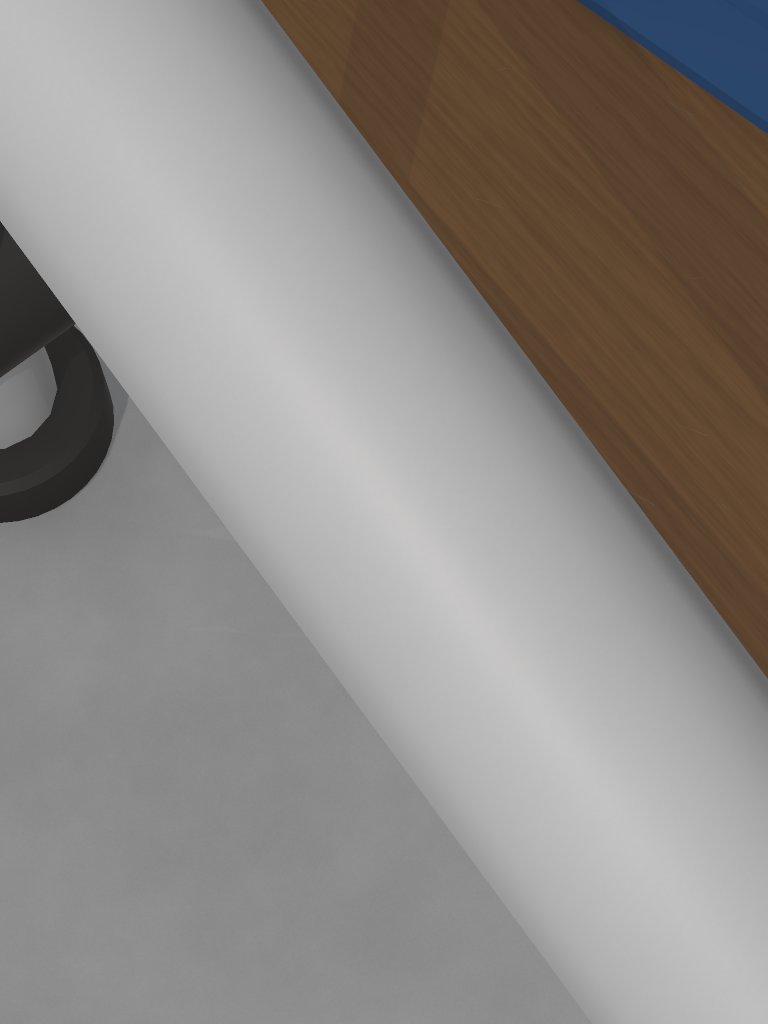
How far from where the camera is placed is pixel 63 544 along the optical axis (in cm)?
71.0

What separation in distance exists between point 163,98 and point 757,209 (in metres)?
1.558

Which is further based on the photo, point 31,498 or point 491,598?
point 31,498

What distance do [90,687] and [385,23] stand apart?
1294 mm

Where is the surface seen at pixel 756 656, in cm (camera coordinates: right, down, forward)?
(34.4, 13.4, 152.0)

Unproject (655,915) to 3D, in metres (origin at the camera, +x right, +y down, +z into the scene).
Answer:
(0.039, 0.058, 0.237)

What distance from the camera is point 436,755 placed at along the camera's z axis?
24.5cm

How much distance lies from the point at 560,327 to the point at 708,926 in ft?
4.767

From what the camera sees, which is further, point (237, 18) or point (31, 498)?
point (31, 498)

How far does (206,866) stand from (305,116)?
0.457 m

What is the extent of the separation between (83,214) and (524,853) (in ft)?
0.377

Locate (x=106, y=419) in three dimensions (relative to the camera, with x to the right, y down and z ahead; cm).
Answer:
(-12.0, -4.0, 71.2)

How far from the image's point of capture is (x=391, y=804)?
66.4 centimetres

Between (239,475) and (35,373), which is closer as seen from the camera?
(239,475)

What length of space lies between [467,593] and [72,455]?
1.568 feet

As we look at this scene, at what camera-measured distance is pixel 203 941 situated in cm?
64.3

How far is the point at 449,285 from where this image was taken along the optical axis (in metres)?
0.250

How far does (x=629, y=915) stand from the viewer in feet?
0.780

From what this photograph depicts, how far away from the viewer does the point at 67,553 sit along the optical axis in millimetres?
709

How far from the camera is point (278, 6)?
71.96 inches

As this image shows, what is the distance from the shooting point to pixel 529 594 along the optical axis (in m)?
0.237
